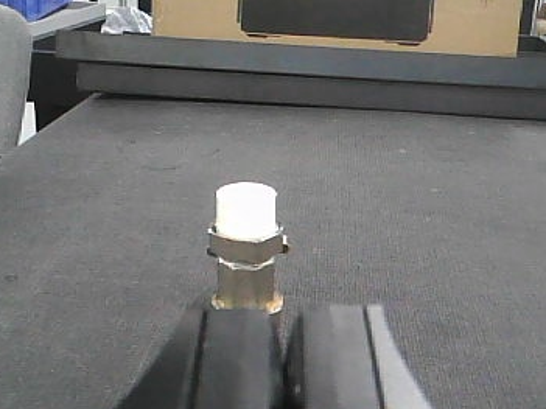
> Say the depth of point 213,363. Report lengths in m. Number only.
0.092
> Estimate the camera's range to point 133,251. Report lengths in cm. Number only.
54.7
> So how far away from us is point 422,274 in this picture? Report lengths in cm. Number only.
53.4
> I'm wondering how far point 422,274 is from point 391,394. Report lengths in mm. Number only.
454
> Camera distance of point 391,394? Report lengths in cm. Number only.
8.9
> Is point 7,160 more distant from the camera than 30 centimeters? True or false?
True
